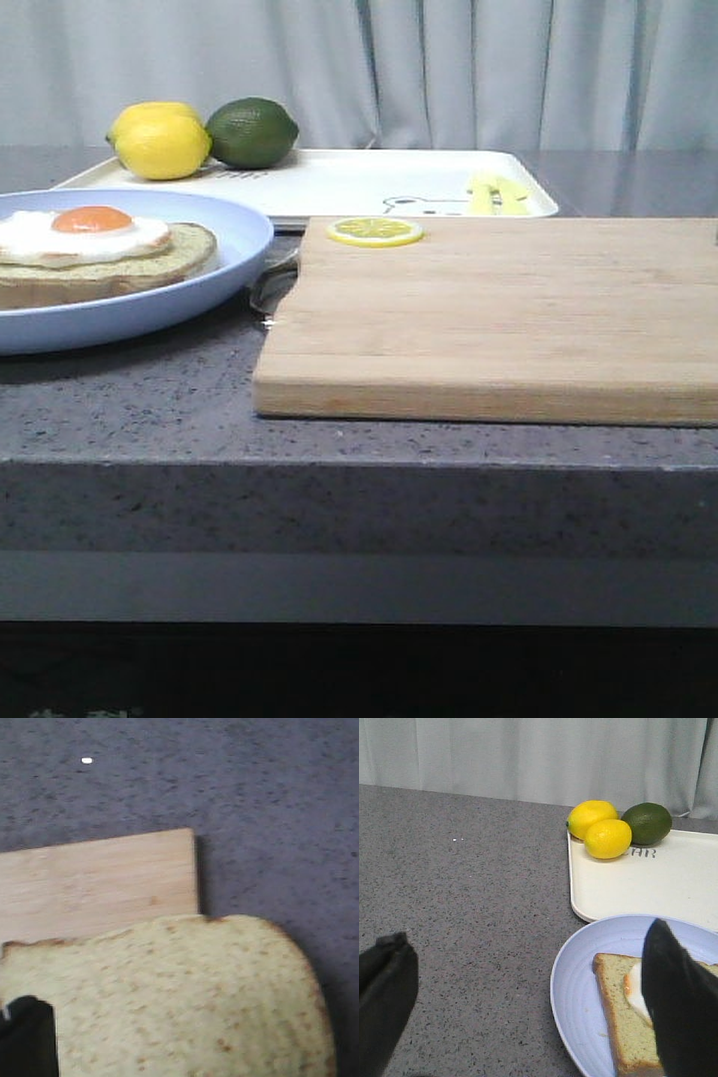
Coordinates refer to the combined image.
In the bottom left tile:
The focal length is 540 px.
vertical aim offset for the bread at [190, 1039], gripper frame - 0.075 m down.
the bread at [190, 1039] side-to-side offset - 0.016 m to the left.
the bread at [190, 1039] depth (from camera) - 0.234 m.
